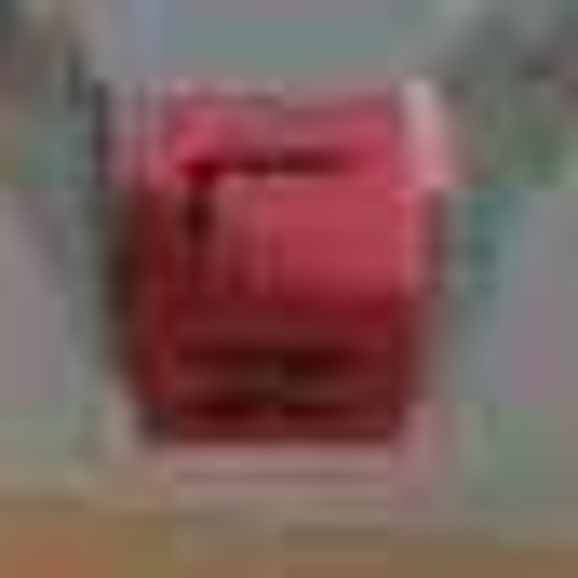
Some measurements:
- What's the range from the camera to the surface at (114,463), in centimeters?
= 49.6
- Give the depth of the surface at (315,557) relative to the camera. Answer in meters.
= 0.479
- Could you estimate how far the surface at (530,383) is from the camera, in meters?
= 0.449
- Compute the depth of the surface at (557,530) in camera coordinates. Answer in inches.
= 18.9
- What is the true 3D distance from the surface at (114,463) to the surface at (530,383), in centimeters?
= 14.9
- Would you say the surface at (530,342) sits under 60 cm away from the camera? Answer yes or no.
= yes
